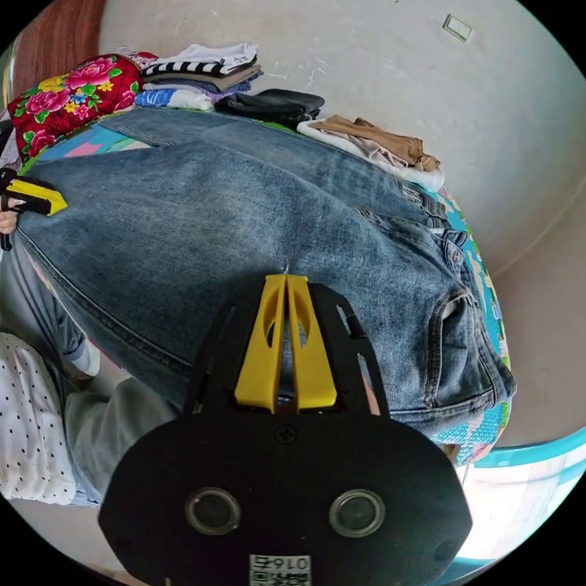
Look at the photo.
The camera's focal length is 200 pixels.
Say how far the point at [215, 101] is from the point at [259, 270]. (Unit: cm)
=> Straight line: 75.0 cm.
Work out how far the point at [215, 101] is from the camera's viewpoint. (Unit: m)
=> Somewhere near 0.480 m.
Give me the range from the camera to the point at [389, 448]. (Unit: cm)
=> Roughly 4.3 cm.
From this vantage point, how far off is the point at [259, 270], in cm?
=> Depth: 19.0 cm.
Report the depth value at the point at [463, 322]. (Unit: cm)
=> Somewhere near 18.9 cm.
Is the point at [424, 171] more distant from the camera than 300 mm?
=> Yes
